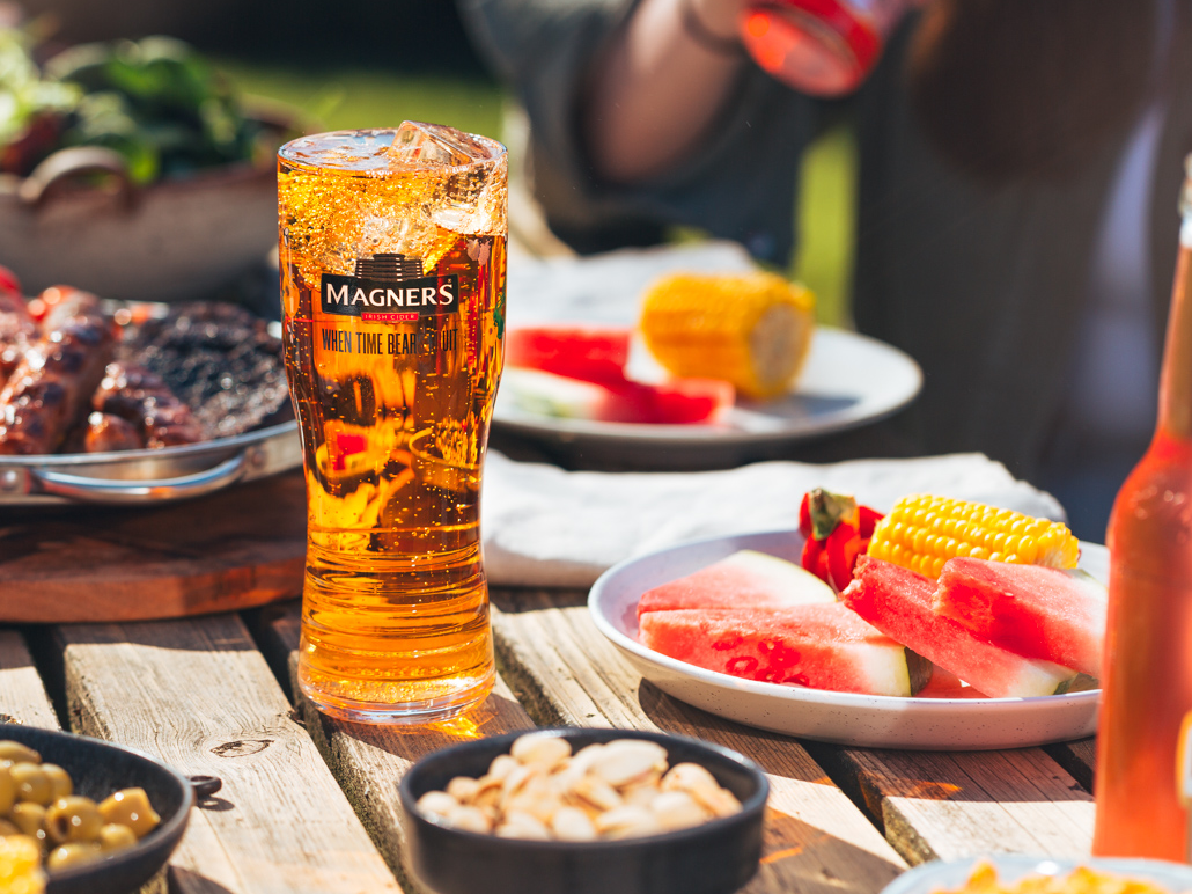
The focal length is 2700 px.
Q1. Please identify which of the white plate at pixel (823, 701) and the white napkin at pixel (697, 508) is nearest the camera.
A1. The white plate.

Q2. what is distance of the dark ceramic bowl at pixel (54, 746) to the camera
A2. 0.811 m.

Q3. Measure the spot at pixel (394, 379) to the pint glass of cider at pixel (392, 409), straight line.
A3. 0.011 m.

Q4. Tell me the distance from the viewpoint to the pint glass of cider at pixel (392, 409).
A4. 0.901 m.

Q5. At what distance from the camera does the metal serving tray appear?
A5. 1.026 m.

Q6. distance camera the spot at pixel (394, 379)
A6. 0.897 m.

